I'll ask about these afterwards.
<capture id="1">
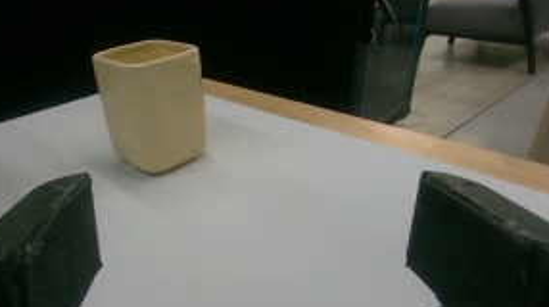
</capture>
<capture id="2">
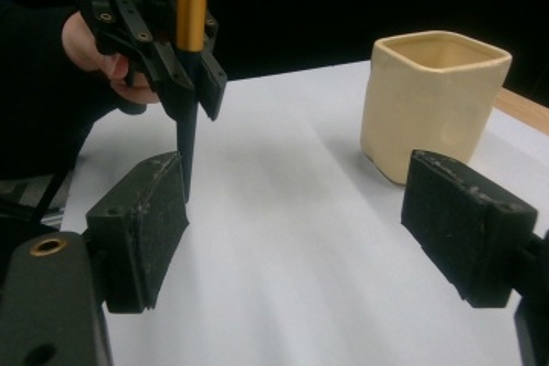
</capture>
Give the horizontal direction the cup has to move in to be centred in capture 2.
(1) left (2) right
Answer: 1
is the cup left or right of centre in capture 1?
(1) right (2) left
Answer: 2
